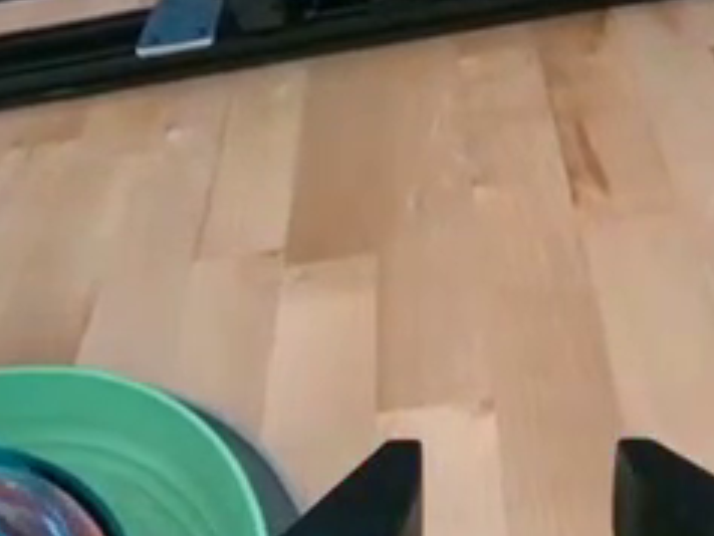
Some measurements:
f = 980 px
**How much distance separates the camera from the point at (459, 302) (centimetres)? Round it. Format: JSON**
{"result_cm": 42}

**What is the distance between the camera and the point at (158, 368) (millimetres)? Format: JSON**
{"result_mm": 430}

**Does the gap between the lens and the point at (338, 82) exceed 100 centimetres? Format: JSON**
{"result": false}

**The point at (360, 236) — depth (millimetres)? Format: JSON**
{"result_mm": 469}

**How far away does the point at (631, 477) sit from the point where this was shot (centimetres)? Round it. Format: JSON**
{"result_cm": 10}

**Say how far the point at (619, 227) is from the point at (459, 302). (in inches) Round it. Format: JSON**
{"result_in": 3}

